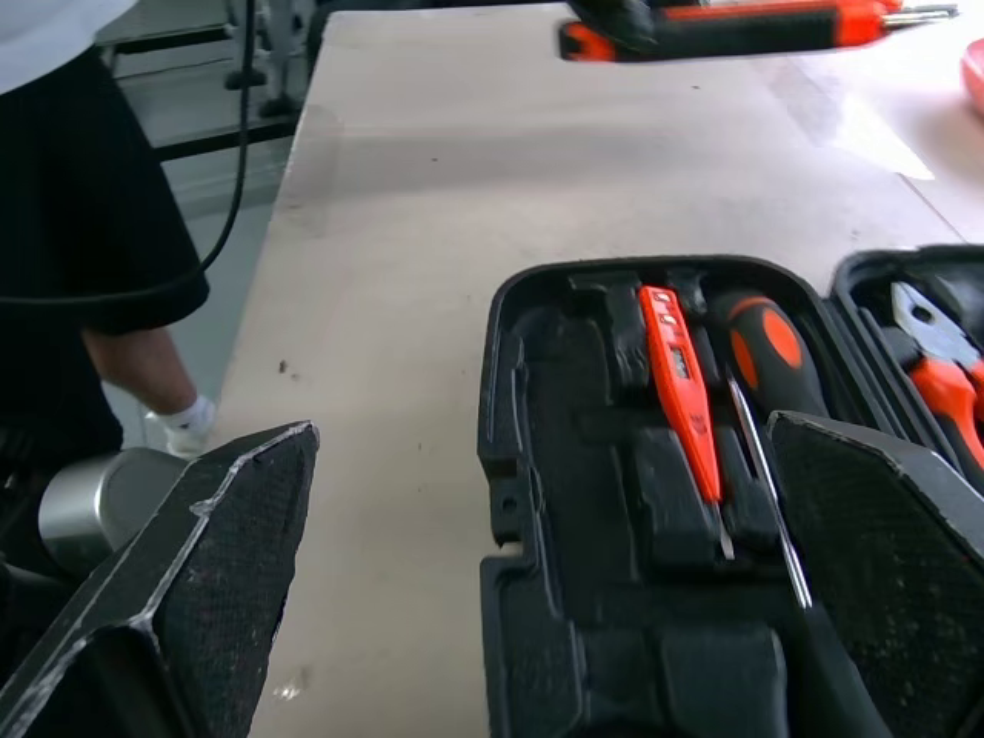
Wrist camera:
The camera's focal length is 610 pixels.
Planning a pinch grasp on the slim orange tester @ (684, 409): how wide is it in inches?
0.7 inches
distance from camera to the slim orange tester @ (684, 409) in inches?
8.5 inches
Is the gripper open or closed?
It is open.
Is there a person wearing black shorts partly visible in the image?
Yes, on the left side.
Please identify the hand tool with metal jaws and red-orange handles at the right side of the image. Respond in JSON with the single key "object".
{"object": "pliers"}
